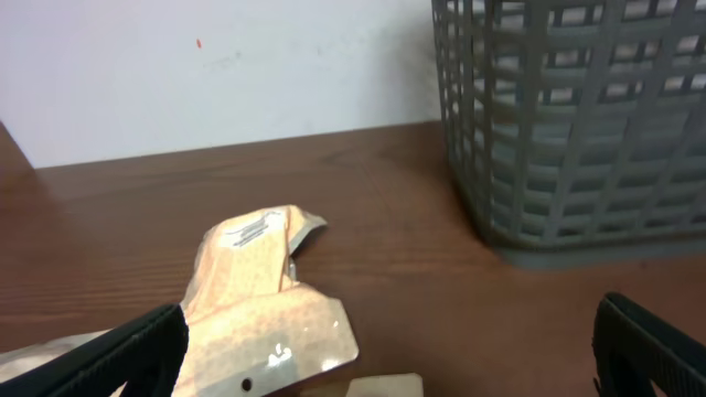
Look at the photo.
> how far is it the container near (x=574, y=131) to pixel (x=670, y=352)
189 mm
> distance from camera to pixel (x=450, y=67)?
318 mm
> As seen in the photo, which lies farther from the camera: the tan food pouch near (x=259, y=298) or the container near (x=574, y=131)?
the tan food pouch
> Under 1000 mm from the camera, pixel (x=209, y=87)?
yes
